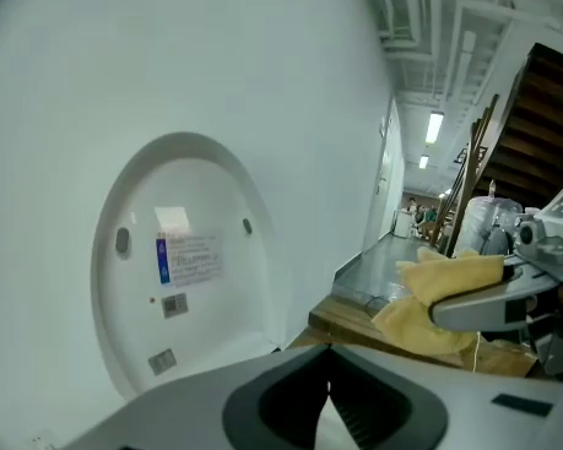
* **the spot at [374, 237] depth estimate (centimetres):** 256.8
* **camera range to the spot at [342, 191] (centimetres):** 117.8
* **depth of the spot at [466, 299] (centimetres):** 9.2
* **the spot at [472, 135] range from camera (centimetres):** 186.9
